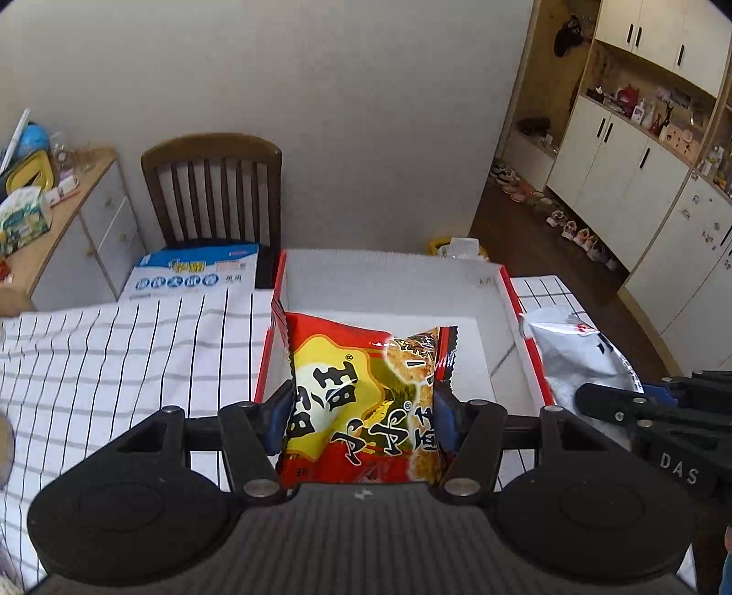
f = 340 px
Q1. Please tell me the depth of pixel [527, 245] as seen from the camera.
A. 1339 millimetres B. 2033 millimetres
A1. B.

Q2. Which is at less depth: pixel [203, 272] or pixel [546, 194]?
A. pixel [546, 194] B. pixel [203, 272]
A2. B.

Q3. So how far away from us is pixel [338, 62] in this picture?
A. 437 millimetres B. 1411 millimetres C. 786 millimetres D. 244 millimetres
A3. C.

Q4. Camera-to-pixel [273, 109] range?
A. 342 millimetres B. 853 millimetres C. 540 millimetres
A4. B.

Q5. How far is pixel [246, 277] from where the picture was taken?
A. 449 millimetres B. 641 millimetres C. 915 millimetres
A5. C.

